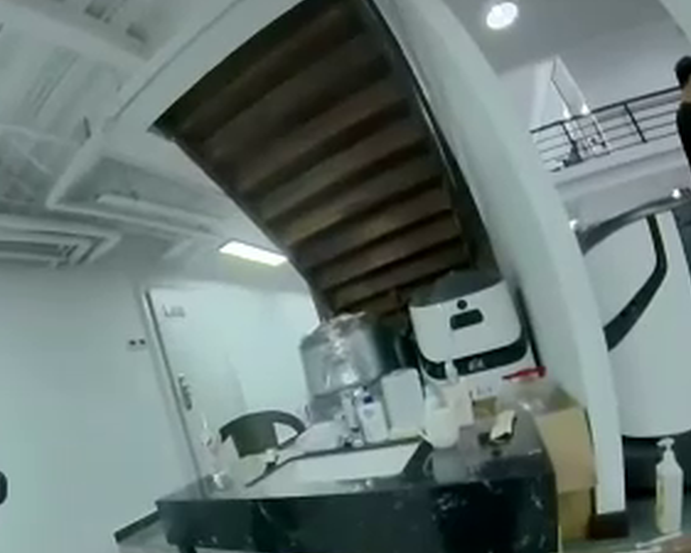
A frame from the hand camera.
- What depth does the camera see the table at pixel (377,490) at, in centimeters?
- It's 64.8 cm away.
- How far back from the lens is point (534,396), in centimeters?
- The camera is 151.7 cm from point (534,396).
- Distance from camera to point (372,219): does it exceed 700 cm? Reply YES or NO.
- NO
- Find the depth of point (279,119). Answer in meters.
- Approximately 2.230 m.
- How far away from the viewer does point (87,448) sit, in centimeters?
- Close to 191.0 cm.
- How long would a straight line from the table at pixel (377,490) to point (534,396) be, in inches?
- 44.4 in
